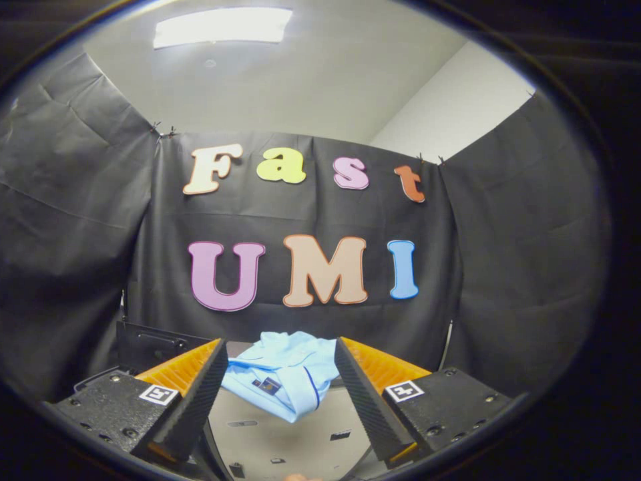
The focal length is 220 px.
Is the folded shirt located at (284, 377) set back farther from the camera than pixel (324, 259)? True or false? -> False.
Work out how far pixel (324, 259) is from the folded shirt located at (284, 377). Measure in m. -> Roughly 0.565 m in a straight line.
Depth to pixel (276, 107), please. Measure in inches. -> Pixel (276, 107) sits about 69.2 in away.
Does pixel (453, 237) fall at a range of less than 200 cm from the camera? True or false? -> True.
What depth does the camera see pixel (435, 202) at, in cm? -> Around 108.7 cm.
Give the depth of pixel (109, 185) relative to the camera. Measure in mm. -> Approximately 516 mm.
